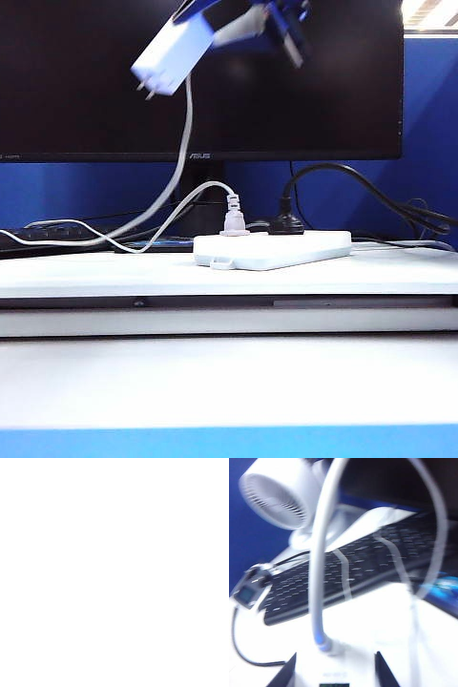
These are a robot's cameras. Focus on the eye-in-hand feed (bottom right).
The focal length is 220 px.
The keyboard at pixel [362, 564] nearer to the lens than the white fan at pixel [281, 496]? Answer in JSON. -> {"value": true}
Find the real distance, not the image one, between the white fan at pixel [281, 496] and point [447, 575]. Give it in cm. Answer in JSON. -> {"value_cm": 48.9}
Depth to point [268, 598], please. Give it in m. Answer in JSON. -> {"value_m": 0.550}
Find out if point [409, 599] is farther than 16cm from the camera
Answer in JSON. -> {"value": true}
